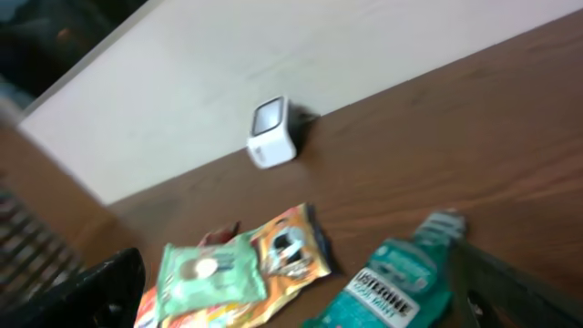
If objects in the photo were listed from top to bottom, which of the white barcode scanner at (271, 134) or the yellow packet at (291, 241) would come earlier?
the white barcode scanner
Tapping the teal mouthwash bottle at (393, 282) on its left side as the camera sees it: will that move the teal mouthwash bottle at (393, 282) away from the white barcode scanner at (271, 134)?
yes
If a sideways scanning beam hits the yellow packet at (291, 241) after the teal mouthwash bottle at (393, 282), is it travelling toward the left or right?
left
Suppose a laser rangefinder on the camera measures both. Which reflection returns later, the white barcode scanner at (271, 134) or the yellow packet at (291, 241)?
the white barcode scanner
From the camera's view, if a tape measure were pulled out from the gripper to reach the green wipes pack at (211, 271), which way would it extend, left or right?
left
